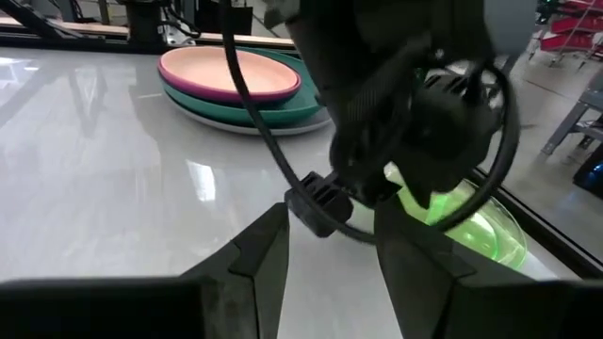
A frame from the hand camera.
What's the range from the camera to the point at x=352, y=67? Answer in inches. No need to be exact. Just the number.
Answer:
7
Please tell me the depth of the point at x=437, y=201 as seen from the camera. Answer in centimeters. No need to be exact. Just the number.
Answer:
33
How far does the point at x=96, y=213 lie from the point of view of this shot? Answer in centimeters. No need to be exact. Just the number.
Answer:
25
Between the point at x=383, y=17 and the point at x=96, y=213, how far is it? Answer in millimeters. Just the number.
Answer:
259
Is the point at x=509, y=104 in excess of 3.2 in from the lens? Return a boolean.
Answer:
True
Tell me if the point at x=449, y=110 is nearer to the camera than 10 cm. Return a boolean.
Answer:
False
